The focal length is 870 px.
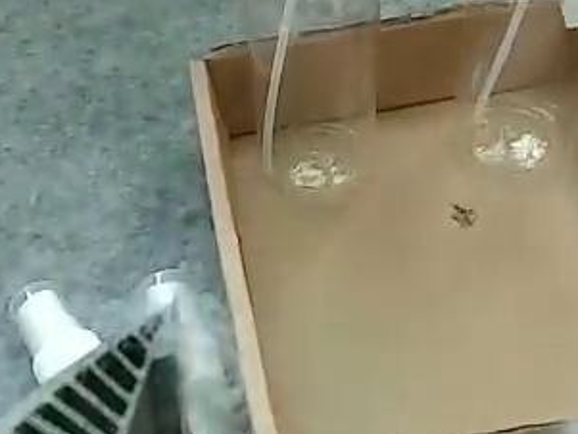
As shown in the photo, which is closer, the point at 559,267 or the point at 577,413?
the point at 577,413

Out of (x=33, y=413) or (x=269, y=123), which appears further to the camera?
(x=269, y=123)

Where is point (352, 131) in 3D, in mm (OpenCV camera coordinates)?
(21, -29, 296)

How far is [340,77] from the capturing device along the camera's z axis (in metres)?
0.276

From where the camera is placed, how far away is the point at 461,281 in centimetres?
28.4

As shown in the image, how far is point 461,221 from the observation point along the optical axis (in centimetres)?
29.9

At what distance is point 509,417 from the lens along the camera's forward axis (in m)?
0.253

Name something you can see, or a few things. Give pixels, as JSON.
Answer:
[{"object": "cardboard box", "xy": [248, 296]}]

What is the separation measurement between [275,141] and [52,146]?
3.74 inches

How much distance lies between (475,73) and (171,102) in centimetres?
11.8

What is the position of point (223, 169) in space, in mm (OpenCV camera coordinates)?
(-21, -15, 274)

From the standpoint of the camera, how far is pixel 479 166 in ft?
1.030

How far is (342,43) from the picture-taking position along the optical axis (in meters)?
0.264

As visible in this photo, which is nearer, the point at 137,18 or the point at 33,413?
the point at 33,413

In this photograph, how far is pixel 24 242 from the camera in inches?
11.93

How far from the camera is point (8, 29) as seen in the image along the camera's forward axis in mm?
381

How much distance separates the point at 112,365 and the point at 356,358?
0.157 meters

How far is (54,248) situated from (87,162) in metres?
0.041
